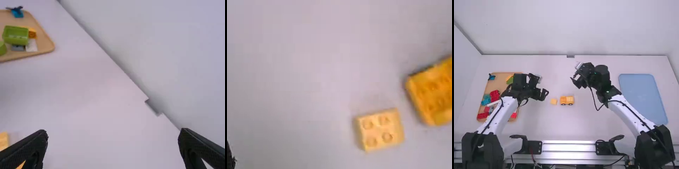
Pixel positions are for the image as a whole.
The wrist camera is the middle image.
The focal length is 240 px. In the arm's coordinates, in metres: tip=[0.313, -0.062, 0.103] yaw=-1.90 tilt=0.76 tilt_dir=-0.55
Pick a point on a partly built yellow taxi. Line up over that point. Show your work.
Partly built yellow taxi: pixel (437, 93)
Spot straight below the gripper: (317, 140)
Error right in the picture ≈ 0.120 m
Error up in the picture ≈ 0.045 m
Picture right, in the arm's axes = (cos(yaw), sin(yaw)) = (cos(-1.90), sin(-1.90)) = (-0.323, -0.946)
Picture up, in the arm's axes = (-sin(yaw), cos(yaw)) = (0.946, -0.323)
Move = error right × picture right + error up × picture up = 0.120 × (-0.323, -0.946) + 0.045 × (0.946, -0.323) = (0.004, -0.128) m
Goal = tip + move = (0.313, -0.062) + (0.004, -0.128) = (0.317, -0.190) m
Distance to move = √(0.004² + (-0.128)²) = 0.128 m
Lined up before moving (within 0.02 m)? 0.128 ≥ 0.02, so no
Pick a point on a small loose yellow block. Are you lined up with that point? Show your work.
Small loose yellow block: pixel (379, 129)
Spot straight below the gripper: (317, 140)
Error right in the picture ≈ 0.057 m
Error up in the picture ≈ 0.009 m
Picture right, in the arm's axes = (cos(yaw), sin(yaw)) = (cos(-1.90), sin(-1.90)) = (-0.323, -0.946)
Picture up, in the arm's axes = (-sin(yaw), cos(yaw)) = (0.946, -0.323)
Move = error right × picture right + error up × picture up = 0.057 × (-0.323, -0.946) + 0.009 × (0.946, -0.323) = (-0.010, -0.057) m
Goal = tip + move = (0.313, -0.062) + (-0.010, -0.057) = (0.303, -0.119) m
Distance to move = √((-0.010)² + (-0.057)²) = 0.058 m
Lined up (within 0.02 m)? 0.058 ≥ 0.02, so no
